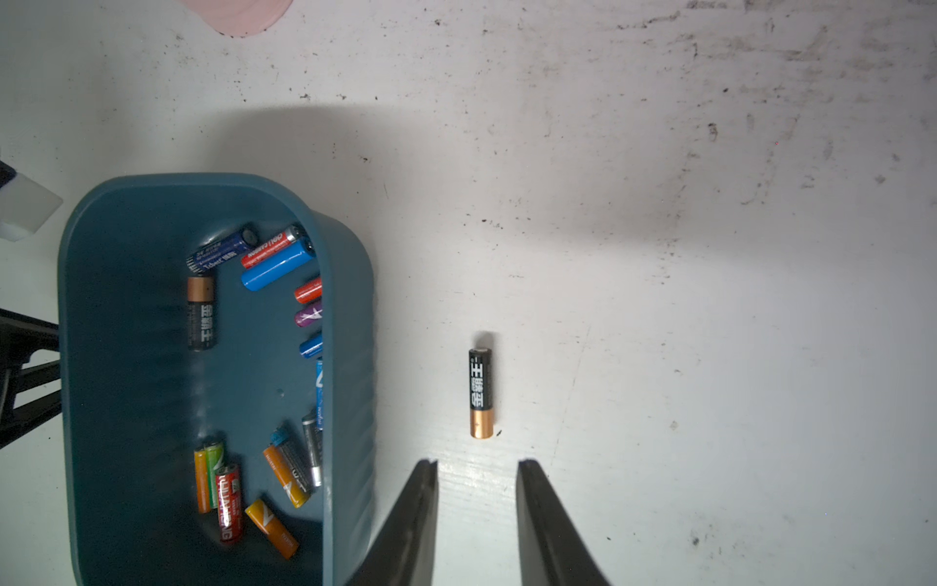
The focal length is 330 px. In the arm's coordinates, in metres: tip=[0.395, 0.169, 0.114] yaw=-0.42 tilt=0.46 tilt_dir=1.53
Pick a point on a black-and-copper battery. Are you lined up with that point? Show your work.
Black-and-copper battery: at (479, 357)
Going straight down, the gripper lands at: (502, 374)
Gap right in the picture: about -0.012 m
Gap up in the picture: about 0.012 m
Picture right, in the arm's axes = (cos(yaw), sin(yaw)) = (cos(-0.42), sin(-0.42)) = (0.913, -0.408)
Picture up, in the arm's axes = (-sin(yaw), cos(yaw)) = (0.408, 0.913)
Move = gap right * picture right + gap up * picture up = -0.012 * (0.913, -0.408) + 0.012 * (0.408, 0.913) = (-0.006, 0.016) m
New position = tip + move = (0.395, 0.169) + (-0.006, 0.016) = (0.389, 0.185) m
Distance to move = sqrt((-0.006)^2 + 0.016^2) = 0.017 m
Lined up (within 0.02 m)? 0.017 < 0.02, so yes
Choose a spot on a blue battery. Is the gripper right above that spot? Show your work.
Blue battery: at (235, 242)
Going straight down, the gripper lands at: (502, 374)
Gap right in the picture: about -0.171 m
Gap up in the picture: about 0.075 m
Picture right, in the arm's axes = (cos(yaw), sin(yaw)) = (cos(-0.42), sin(-0.42)) = (0.913, -0.408)
Picture up, in the arm's axes = (-sin(yaw), cos(yaw)) = (0.408, 0.913)
Move = gap right * picture right + gap up * picture up = -0.171 * (0.913, -0.408) + 0.075 * (0.408, 0.913) = (-0.126, 0.138) m
New position = tip + move = (0.395, 0.169) + (-0.126, 0.138) = (0.269, 0.307) m
Distance to move = sqrt((-0.126)^2 + 0.138^2) = 0.187 m
Lined up (within 0.02 m)? 0.187 >= 0.02, so no
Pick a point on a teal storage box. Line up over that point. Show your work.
Teal storage box: at (148, 395)
Going straight down, the gripper lands at: (502, 374)
Gap right in the picture: about -0.225 m
Gap up in the picture: about -0.017 m
Picture right, in the arm's axes = (cos(yaw), sin(yaw)) = (cos(-0.42), sin(-0.42)) = (0.913, -0.408)
Picture up, in the arm's axes = (-sin(yaw), cos(yaw)) = (0.408, 0.913)
Move = gap right * picture right + gap up * picture up = -0.225 * (0.913, -0.408) + (-0.017) * (0.408, 0.913) = (-0.212, 0.076) m
New position = tip + move = (0.395, 0.169) + (-0.212, 0.076) = (0.183, 0.245) m
Distance to move = sqrt((-0.212)^2 + 0.076^2) = 0.225 m
Lined up already (within 0.02 m)? 0.225 >= 0.02, so no
